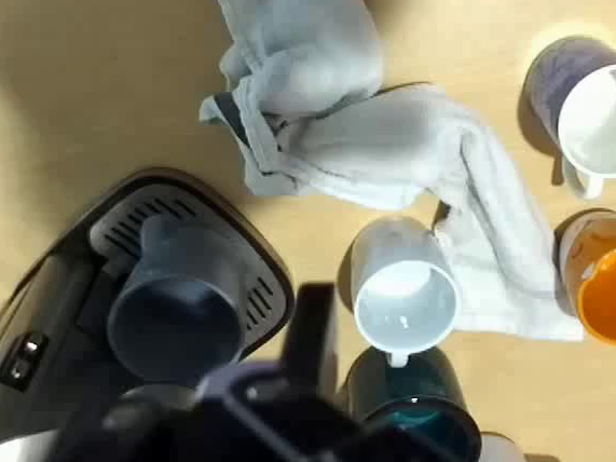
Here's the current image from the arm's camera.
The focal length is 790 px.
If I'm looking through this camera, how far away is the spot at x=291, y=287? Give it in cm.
65.6 cm
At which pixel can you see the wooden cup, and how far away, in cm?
The camera can't see the wooden cup from here.
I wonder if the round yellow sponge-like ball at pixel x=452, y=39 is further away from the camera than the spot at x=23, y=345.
I can't find the round yellow sponge-like ball in this picture.
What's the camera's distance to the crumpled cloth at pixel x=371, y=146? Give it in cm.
54.5 cm
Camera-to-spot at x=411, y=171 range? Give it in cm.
55.3 cm
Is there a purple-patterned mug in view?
yes
